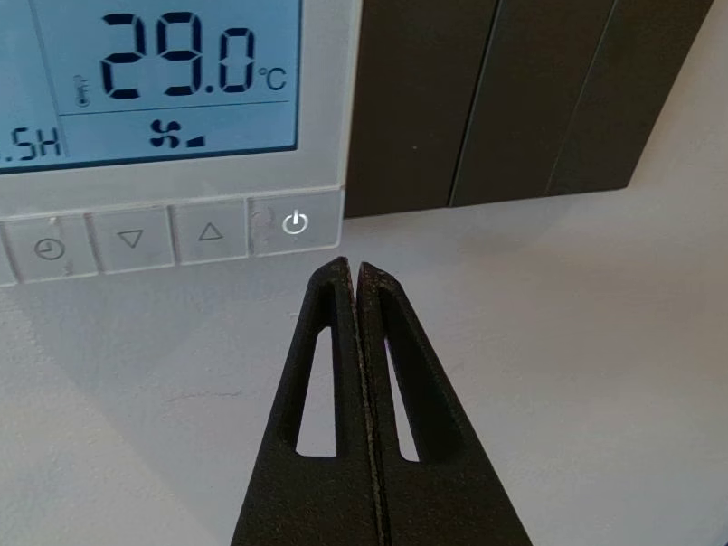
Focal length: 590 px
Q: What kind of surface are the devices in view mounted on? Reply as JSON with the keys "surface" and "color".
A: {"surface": "wall", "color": "white"}
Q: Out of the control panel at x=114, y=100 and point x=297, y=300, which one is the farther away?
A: point x=297, y=300
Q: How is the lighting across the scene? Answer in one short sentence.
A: The lighting is soft and somewhat dim, with gentle shadows on the wall and a warmer tint toward the right.
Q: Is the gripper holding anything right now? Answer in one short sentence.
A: No, the gripper's jaws are closed with nothing visible between them.
